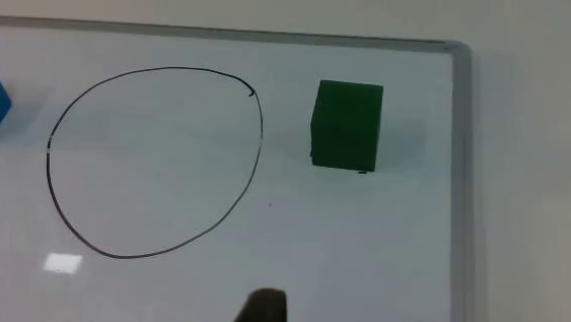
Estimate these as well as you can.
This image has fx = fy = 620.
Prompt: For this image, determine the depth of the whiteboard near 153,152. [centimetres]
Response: 50.5 cm.

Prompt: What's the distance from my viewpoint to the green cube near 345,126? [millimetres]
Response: Roughly 446 mm from the viewpoint.

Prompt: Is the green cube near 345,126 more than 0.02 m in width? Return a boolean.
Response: true

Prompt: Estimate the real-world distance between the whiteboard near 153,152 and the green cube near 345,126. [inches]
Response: 6.5 in or so.

